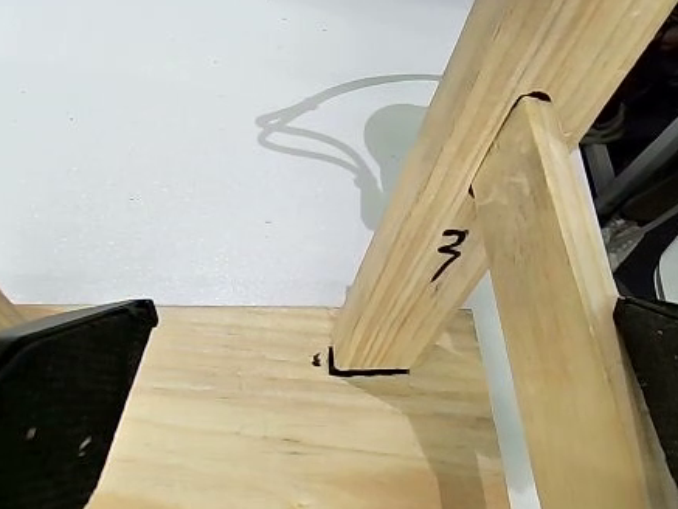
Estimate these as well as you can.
Point 235,280 — depth? -> 24.1cm.
Between point 143,169 and point 163,174, what's the distance? -> 1.0cm.
which of point 292,10 and point 190,151 does the camera see from farther away -> Point 292,10.
Which one is less deep in the scene, point 639,492 or point 230,446? -> Point 639,492.
